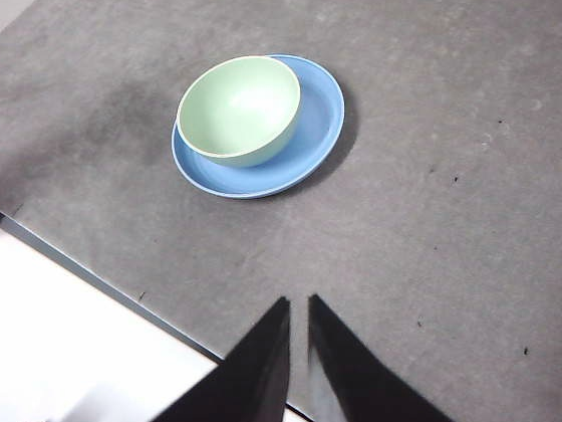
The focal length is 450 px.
When you look at this photo, can you tell me which of the two, point <232, 227> or point <551, 235>, is positioned farther away from the camera that took it? point <232, 227>
depth from camera for point <245, 157>
In millimetres, please. 457
Quick one: depth of point <157, 149>? In millimetres, please. 554
